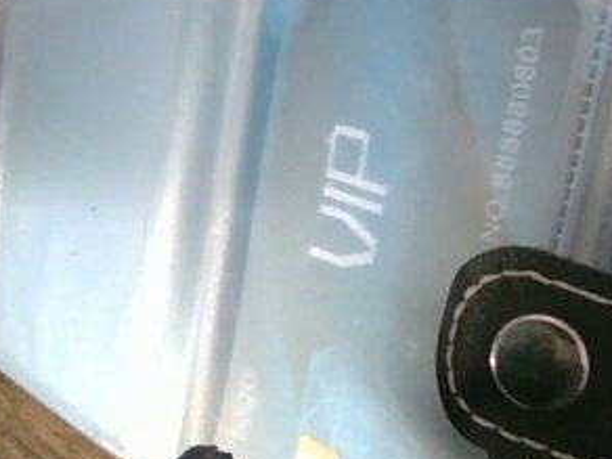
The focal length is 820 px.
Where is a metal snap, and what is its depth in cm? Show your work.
Pixel: (539, 361)
Opposite edges: (489, 362), (589, 362)
Span in the image = 589 - 489 = 100 px
Actual span ≈ 1.0 cm
Distance = focal length · actual span / span in the image = 820 · 1.0 / 100 = 8.2 cm
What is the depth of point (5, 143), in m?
0.169
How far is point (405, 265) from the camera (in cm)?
11.3
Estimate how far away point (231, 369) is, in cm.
13.4
